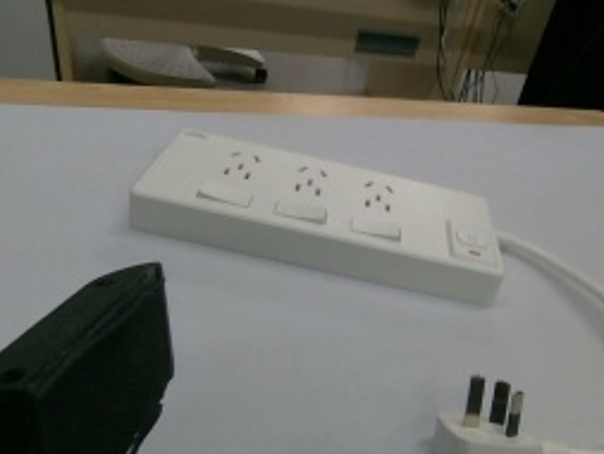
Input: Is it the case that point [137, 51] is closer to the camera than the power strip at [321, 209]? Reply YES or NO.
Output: NO
